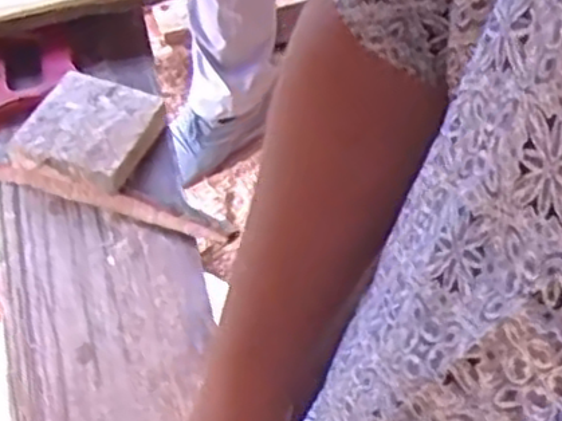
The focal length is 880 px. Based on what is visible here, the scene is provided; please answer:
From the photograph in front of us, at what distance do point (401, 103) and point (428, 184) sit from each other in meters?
0.11

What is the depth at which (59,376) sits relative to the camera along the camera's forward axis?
2.123 feet

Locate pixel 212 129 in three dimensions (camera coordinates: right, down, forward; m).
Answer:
(-0.122, -0.145, 1.568)

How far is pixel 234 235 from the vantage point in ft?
2.31

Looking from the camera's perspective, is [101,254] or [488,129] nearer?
[488,129]

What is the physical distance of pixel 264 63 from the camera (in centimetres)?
149.1

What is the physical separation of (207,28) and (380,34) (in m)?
1.14

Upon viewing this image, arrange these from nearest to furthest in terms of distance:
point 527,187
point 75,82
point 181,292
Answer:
1. point 527,187
2. point 181,292
3. point 75,82

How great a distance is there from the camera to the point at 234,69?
4.919ft

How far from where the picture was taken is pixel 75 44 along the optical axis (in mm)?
794

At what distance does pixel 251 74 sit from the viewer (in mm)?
1482

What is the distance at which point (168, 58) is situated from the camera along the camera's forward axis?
1682 mm

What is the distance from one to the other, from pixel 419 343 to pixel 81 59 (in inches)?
23.20

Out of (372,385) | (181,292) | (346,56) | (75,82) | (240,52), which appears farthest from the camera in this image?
(240,52)

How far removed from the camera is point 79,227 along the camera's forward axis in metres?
0.72

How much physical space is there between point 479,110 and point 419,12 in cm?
8.8

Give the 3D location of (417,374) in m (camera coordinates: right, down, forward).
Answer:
(0.044, 0.053, 0.285)

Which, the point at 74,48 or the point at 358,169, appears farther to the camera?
the point at 74,48

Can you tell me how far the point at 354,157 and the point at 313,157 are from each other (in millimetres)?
21

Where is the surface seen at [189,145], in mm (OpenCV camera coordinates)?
(-161, -115, 1552)

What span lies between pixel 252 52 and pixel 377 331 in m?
1.26

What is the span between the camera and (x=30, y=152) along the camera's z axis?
0.71 m

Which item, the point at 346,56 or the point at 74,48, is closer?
the point at 346,56
